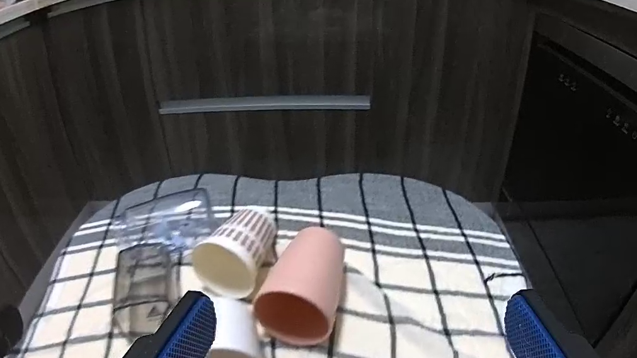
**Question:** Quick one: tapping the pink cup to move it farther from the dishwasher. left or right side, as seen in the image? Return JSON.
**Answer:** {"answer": "right"}

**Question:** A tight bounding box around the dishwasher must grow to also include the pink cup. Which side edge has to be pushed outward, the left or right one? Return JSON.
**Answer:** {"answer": "left"}

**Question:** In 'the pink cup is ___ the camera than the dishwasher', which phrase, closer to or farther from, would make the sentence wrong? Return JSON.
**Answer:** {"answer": "farther from"}

